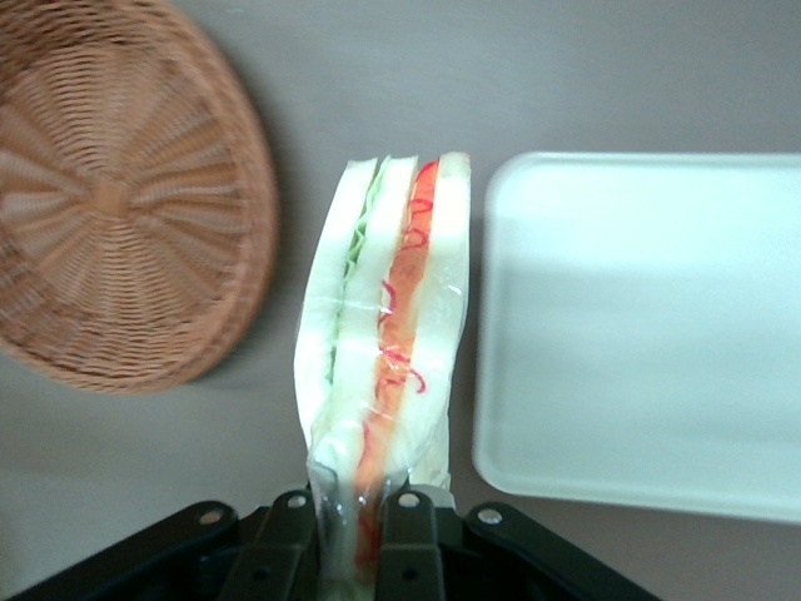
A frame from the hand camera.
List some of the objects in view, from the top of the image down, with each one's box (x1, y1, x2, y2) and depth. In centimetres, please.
brown wicker basket: [0, 0, 277, 392]; 37.0 cm
white plastic tray: [474, 154, 801, 522]; 35.8 cm

